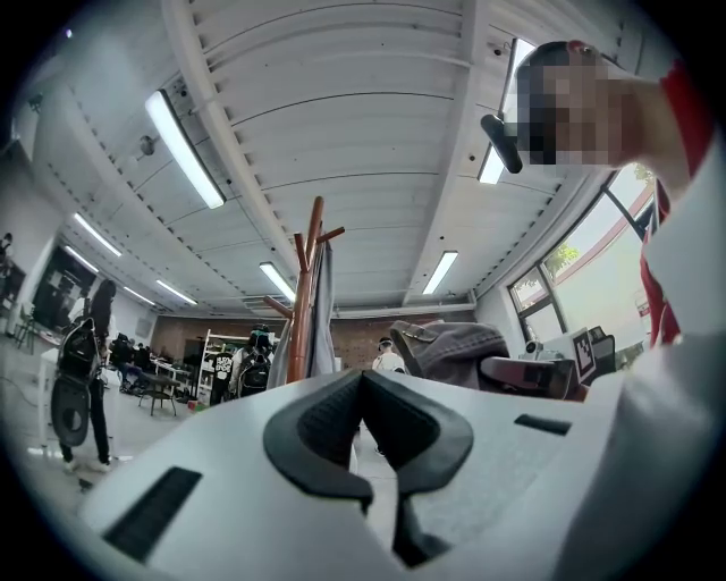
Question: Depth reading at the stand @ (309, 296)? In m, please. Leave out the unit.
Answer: 0.38

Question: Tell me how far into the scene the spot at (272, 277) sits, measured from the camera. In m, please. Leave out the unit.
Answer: 2.38

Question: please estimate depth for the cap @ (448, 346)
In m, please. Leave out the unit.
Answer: 0.17

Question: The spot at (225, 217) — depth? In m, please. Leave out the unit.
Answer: 1.74

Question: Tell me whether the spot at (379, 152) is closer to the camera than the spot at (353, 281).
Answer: Yes

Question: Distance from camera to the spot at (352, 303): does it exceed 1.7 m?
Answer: Yes

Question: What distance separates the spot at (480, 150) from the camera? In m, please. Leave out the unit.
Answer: 1.19

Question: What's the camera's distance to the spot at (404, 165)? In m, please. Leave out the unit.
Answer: 1.41

